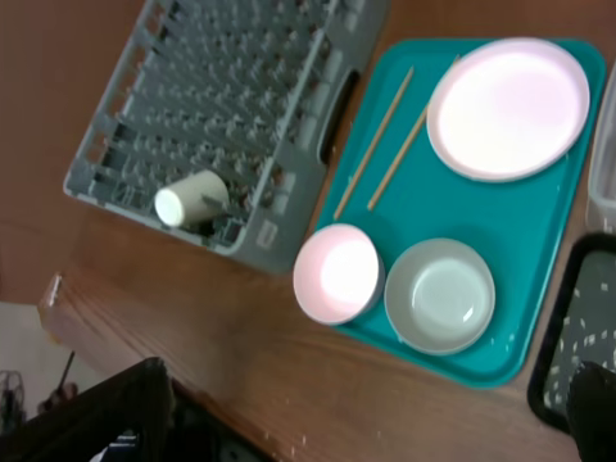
Question: How wide must the gripper open to fit around the pink bowl in mm? Leave out the unit.
Answer: 115

Question: In this picture, how far from the camera is the teal tray in mm? Leave out the unit.
Answer: 477

Question: depth of the pink bowl
(Unit: mm) Leave out the unit.
Answer: 533

Question: depth from camera for the white plate located at (508, 107)
(Unit: mm) Leave out the unit.
Answer: 504

